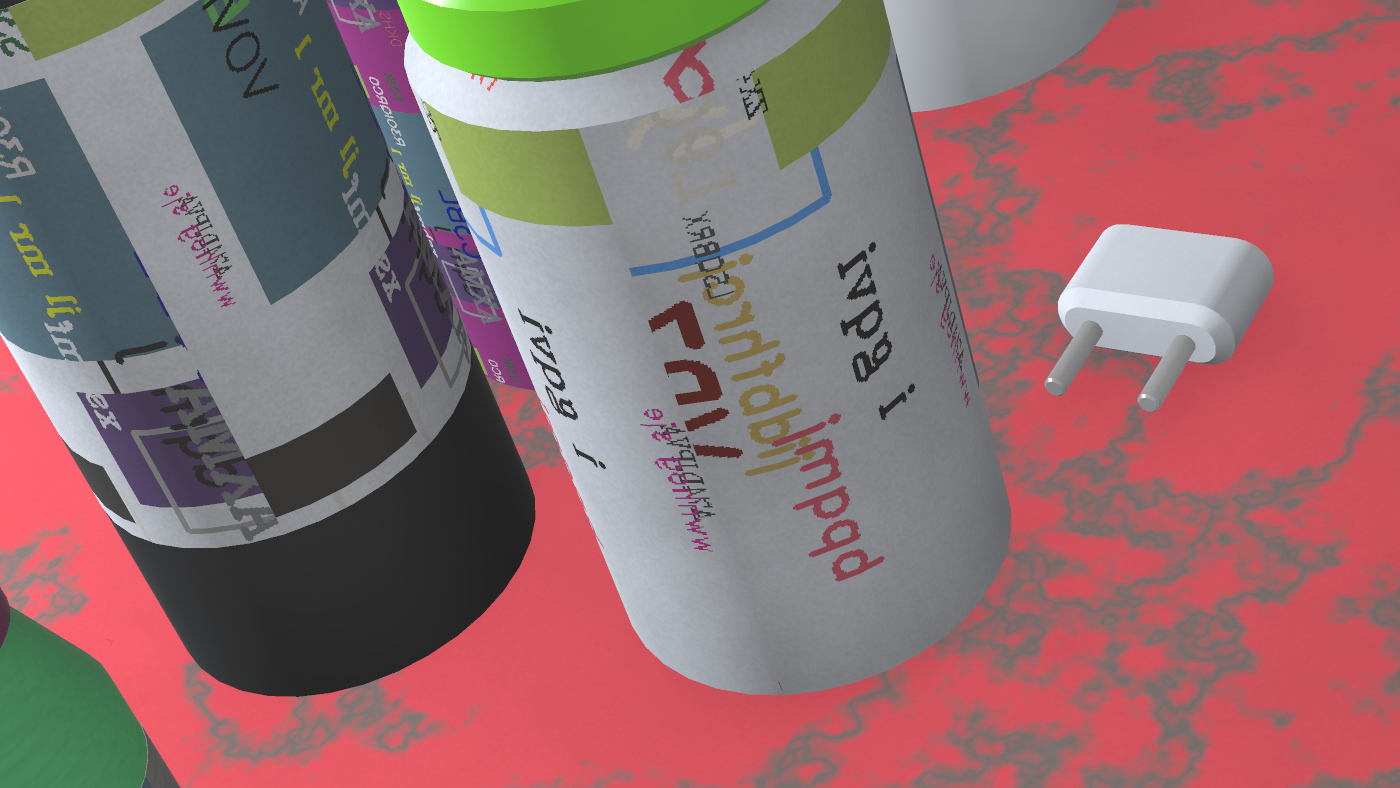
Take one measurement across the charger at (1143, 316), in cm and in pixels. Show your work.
True size ≈ 3.6 cm
Opposite edges: (1058, 302), (1244, 333)
Size in pixels = √((1244 − 1058)² + (333 − 302)²) = 189 px
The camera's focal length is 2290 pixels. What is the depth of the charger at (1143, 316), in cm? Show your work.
Depth = focal length × true size / size in pixels = 2290 × 3.6 / 189 = 43.6 cm
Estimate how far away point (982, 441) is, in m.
0.390
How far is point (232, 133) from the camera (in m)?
0.365
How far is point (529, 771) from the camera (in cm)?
40.3
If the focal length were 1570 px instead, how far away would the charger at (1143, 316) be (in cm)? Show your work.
Depth = focal length × true size / size in pixels = 1570 × 3.6 / 189 = 29.9 cm
